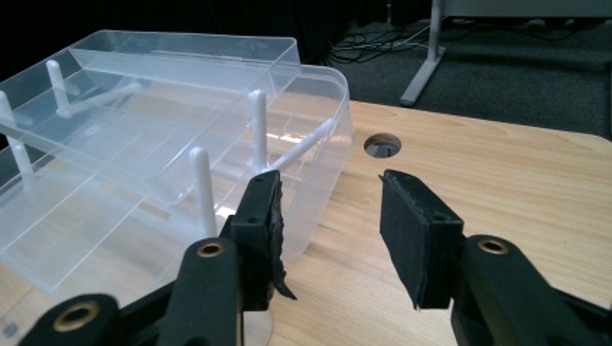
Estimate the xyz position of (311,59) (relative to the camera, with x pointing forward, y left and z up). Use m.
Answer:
(1.736, -0.032, 0.628)

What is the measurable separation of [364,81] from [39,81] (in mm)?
1506

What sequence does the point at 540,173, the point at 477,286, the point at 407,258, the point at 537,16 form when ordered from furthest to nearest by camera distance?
1. the point at 537,16
2. the point at 540,173
3. the point at 407,258
4. the point at 477,286

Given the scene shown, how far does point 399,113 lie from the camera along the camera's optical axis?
465mm

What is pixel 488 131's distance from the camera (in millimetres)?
406

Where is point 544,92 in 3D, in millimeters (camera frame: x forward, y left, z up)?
(1339, -1031, 345)

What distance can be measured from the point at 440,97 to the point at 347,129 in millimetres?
1312

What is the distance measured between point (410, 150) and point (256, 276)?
37.1cm

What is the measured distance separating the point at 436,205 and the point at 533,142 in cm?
39.3

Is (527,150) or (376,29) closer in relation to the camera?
(527,150)

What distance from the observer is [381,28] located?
2017mm

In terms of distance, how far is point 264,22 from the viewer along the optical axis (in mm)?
1605

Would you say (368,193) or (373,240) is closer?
(373,240)

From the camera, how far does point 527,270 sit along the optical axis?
0.061 m

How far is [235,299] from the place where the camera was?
5.5cm

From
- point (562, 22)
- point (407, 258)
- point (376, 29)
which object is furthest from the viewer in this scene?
point (376, 29)

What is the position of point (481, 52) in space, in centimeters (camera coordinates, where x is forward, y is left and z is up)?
(162.3, -91.7, 62.8)

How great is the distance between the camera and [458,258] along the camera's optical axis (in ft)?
0.236

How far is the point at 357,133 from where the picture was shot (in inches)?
17.90

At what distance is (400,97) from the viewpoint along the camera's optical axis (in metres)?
1.515

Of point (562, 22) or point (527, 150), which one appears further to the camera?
point (562, 22)

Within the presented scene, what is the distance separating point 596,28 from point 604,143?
175.8cm

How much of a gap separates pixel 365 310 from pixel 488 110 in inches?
52.81
